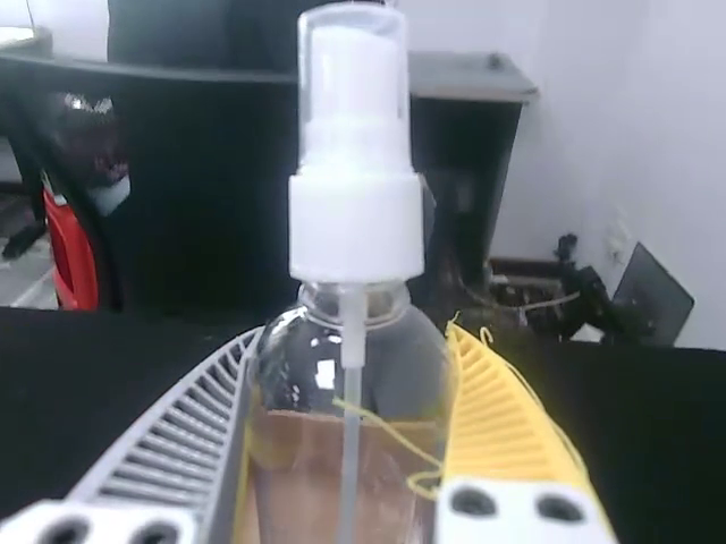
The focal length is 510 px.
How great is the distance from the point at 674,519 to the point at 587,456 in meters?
0.06

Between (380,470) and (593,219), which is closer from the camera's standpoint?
(380,470)

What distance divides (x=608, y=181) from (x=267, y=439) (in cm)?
161.7

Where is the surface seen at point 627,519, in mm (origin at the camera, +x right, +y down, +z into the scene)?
(177, 162, 328)

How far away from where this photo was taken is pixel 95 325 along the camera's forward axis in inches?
19.21

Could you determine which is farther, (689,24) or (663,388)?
(689,24)

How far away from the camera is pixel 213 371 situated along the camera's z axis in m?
0.11

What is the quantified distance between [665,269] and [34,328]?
51.27 inches

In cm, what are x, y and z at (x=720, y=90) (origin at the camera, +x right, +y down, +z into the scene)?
(76.7, -36.1, 106.0)

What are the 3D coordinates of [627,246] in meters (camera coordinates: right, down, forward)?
(0.765, -0.051, 1.423)

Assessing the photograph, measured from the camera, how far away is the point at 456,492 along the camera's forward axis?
3.02 inches

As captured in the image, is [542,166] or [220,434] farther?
[542,166]

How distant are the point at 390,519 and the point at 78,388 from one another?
38.8cm

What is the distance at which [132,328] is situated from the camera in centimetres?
48.6

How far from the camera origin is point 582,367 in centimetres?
45.9

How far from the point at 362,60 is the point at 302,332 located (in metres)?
0.05

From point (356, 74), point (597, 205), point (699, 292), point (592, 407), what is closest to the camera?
point (356, 74)

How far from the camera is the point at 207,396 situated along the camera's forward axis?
3.95 inches

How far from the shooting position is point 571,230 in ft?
5.46

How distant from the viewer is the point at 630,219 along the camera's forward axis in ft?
4.61

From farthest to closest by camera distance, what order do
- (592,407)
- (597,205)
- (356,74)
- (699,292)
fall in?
1. (597,205)
2. (699,292)
3. (592,407)
4. (356,74)

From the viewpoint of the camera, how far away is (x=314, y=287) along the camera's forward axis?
3.96 inches

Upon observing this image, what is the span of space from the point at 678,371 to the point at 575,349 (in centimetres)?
8.6
